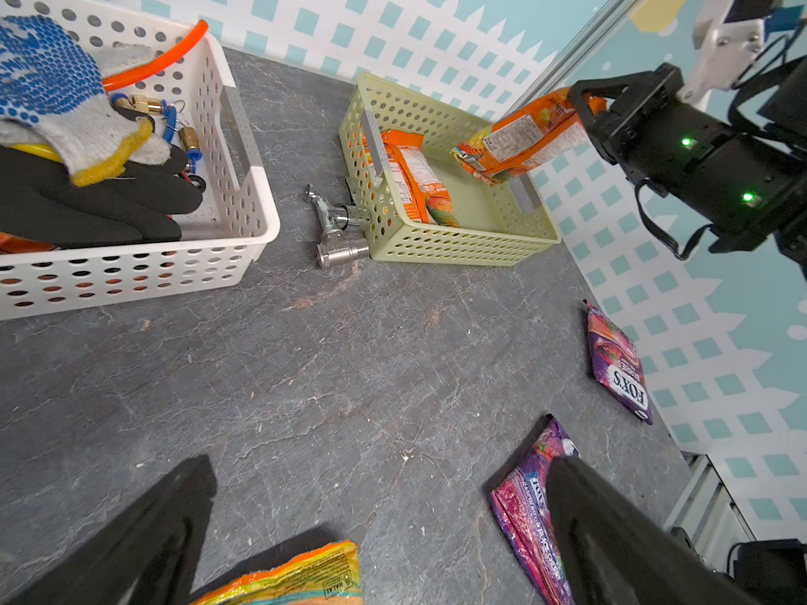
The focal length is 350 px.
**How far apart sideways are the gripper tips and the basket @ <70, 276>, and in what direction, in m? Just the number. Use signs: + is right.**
-0.179

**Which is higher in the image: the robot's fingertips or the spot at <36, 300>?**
the spot at <36, 300>

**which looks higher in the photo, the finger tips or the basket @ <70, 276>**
the basket @ <70, 276>

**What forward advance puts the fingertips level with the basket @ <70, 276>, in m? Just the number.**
0.123

